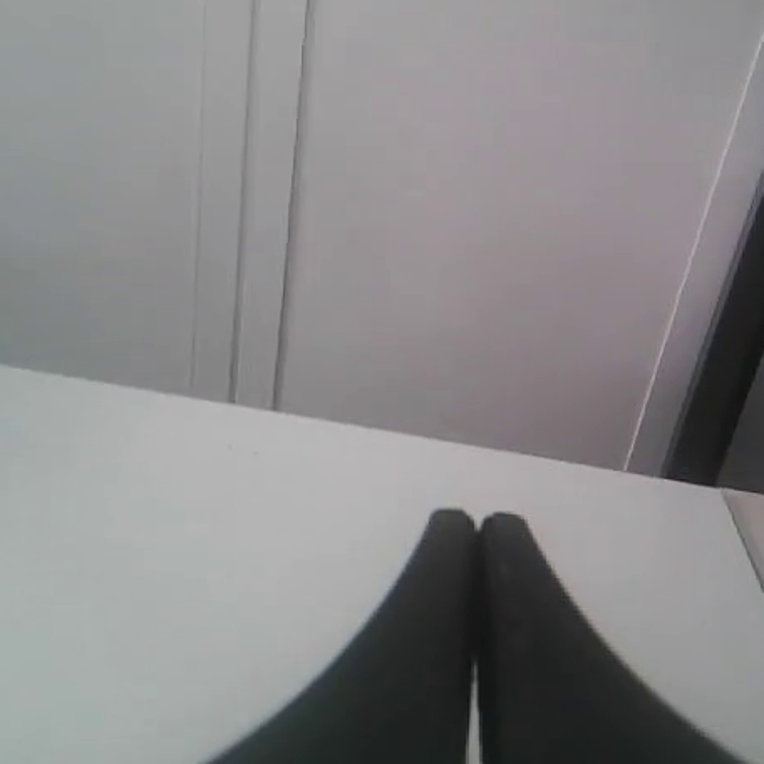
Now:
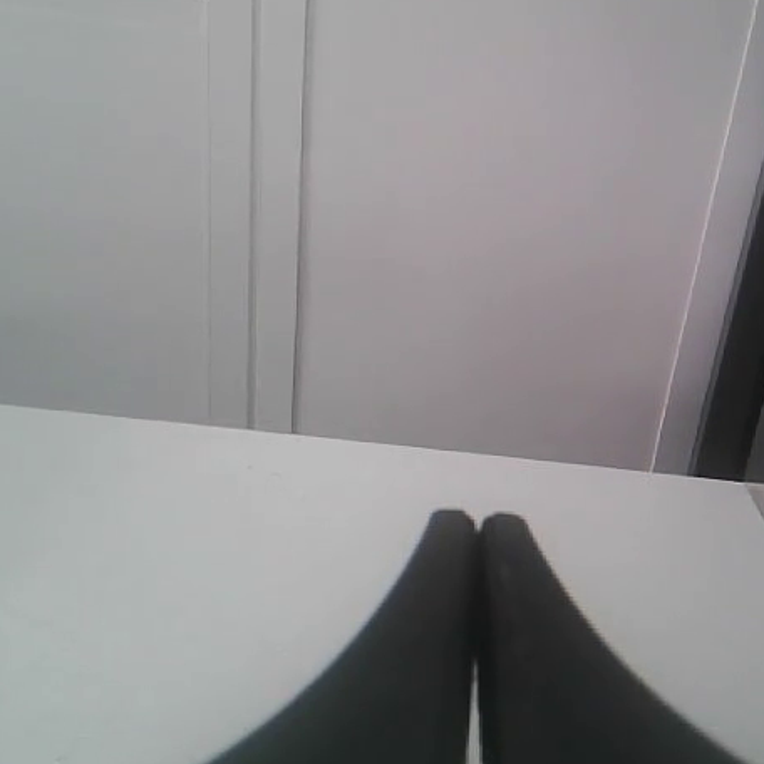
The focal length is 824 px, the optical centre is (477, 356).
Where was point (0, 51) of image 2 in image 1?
out of view
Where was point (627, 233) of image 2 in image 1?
[625, 215]
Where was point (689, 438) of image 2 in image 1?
[671, 422]
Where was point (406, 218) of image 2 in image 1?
[402, 185]
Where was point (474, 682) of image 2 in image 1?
on the gripper
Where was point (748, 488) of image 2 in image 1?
[723, 495]
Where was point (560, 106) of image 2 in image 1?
[567, 80]
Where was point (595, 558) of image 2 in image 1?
[568, 561]
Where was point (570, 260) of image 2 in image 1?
[566, 238]
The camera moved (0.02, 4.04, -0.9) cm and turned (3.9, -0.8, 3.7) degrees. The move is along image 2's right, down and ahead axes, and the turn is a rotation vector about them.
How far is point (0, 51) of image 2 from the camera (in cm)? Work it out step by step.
In image 1: out of view, so can't triangulate
Depth by eye ≈ 103.0 cm
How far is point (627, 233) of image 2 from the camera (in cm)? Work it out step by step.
In image 1: (625, 215)
Lens distortion: small
Without the rotation = (625, 215) rotated by (-3.9, 0.8, -3.7) degrees = (628, 262)
Shift in y = 262 − 233 = 29 px
Pixels from centre = 262 − 356 = -94 px
Depth = (focal length × move down − pixels from centre × move ahead) / shift = (824 × 4.04 − (-94) × (-0.9)) / 29 = (3328.96 − 84.6) / 29 = 3244.36 / 29 = 111.9 cm
